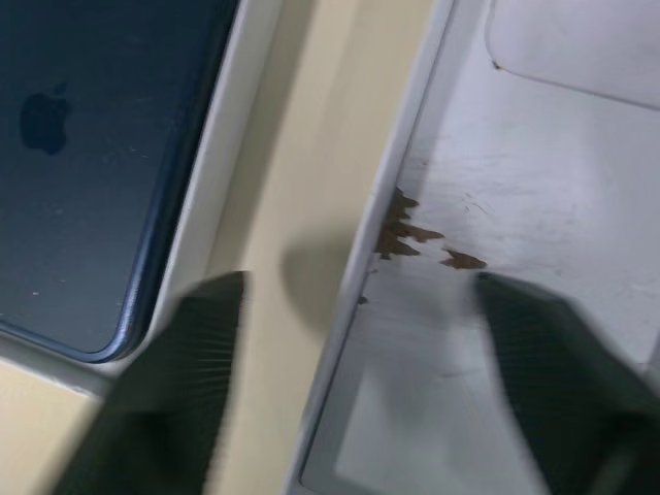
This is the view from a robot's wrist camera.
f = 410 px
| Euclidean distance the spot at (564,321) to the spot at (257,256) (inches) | 3.1 |
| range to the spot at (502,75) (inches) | 4.1 |
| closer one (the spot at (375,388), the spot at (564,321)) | spot at (564,321) |
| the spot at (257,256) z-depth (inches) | 4.6 |
